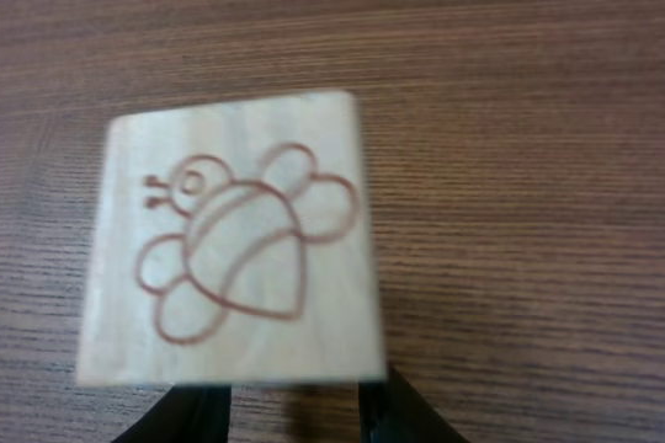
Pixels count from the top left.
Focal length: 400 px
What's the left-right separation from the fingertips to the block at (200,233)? 0.011 metres left to line up with the block at (200,233).
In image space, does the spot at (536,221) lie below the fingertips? No.
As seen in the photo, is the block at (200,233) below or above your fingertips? In the photo, the block at (200,233) is above the fingertips.
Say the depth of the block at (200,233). Around 0.047 metres.
